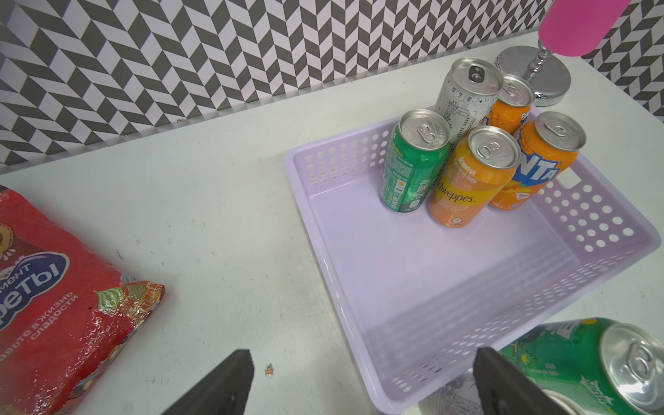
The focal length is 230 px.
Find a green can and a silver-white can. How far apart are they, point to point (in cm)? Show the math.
Green can: pixel (418, 149), depth ≈ 23.8 cm
Silver-white can: pixel (471, 88), depth ≈ 23.1 cm
Difference across the image ≈ 7.4 cm
Depth difference = 23.8 - 23.1 = 0.7 cm
Distance = √(difference across the image² + depth difference²) = √(7.4² + 0.7²) = 7.4 cm
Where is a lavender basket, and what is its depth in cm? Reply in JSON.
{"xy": [436, 291], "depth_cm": 29.1}
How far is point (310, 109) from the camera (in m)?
0.418
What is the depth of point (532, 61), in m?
0.477
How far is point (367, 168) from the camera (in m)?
0.347
